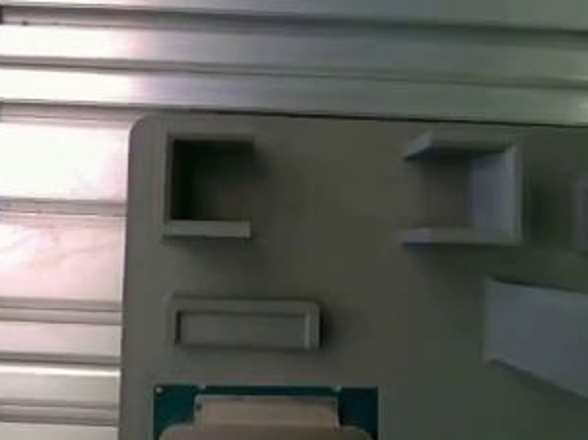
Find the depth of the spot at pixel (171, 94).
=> 30.8 cm
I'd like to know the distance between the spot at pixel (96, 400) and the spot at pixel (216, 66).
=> 14.2 cm
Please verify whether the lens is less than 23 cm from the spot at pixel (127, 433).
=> No
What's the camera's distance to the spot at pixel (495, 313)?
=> 30.5 cm
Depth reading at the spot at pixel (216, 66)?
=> 31.1 cm
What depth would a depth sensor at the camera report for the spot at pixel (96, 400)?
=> 30.2 cm
